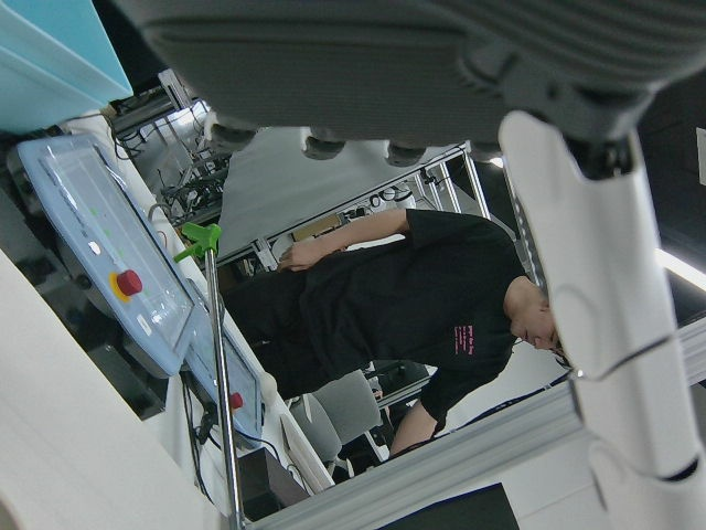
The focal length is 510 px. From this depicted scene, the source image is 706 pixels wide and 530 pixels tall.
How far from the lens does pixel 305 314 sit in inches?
55.18

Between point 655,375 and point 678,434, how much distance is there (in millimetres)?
33

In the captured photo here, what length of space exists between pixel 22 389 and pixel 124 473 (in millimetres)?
115

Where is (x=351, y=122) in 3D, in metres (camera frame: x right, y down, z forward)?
(-0.001, -0.026, 0.094)

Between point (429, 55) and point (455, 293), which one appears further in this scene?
point (455, 293)

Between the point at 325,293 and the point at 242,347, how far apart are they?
1.163 ft

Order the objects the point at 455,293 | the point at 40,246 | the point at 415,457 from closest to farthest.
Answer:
the point at 40,246, the point at 415,457, the point at 455,293

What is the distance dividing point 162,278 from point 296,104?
68.5cm

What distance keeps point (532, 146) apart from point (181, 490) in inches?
20.70

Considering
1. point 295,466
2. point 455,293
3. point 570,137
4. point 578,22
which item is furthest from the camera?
point 455,293

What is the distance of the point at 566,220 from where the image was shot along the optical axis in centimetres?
10.3

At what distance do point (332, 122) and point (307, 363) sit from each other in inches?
54.09

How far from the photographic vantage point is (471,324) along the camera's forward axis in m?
1.388

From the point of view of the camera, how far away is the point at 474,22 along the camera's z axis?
6.4 cm

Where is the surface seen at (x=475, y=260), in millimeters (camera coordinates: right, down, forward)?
(334, -7, 1405)

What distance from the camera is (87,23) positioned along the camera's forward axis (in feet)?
1.968

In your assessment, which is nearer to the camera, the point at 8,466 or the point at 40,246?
the point at 8,466

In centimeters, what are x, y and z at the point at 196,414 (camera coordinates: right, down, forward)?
(-21.5, 20.7, 69.4)

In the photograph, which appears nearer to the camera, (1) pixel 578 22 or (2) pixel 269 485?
(1) pixel 578 22

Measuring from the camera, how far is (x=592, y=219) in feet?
0.323

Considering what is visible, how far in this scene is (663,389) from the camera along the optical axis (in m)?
0.144

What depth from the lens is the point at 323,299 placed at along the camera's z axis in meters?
1.405

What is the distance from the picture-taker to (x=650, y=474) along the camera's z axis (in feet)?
0.549
